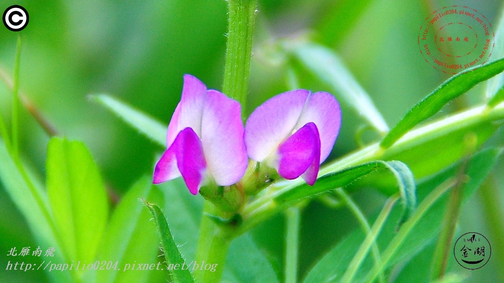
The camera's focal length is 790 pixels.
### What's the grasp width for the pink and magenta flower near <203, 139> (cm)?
1.1

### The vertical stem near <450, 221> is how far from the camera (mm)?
93

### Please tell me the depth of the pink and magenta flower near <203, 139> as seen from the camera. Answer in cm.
8.5

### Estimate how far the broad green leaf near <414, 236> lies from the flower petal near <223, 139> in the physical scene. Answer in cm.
2.9

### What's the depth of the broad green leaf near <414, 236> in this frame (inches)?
3.8

